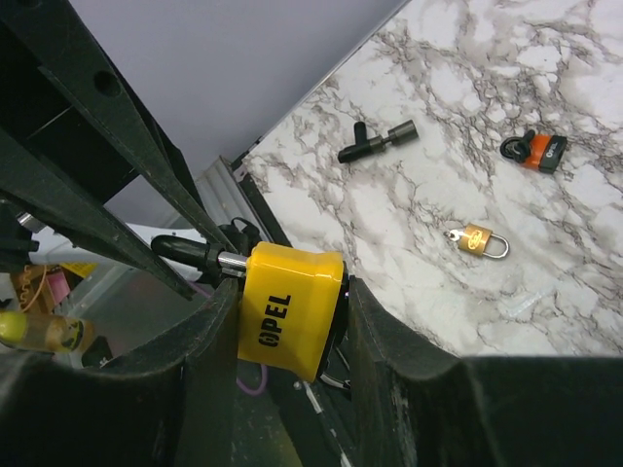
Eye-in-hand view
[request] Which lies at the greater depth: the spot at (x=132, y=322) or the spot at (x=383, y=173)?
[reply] The spot at (x=132, y=322).
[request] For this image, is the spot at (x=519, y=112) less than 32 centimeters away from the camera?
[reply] No.
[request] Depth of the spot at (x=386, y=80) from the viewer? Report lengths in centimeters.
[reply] 65 centimeters.
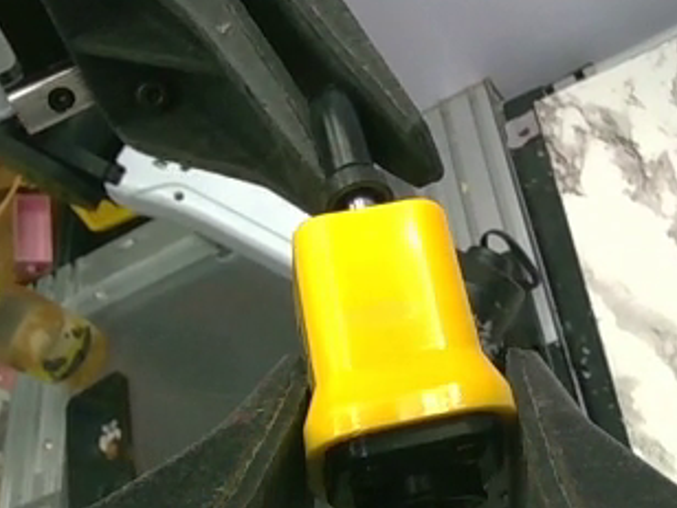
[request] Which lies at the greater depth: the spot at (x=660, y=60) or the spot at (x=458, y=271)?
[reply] The spot at (x=660, y=60).
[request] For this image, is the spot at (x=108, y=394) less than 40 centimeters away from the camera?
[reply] No.
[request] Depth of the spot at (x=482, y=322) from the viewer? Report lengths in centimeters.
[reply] 52 centimeters.
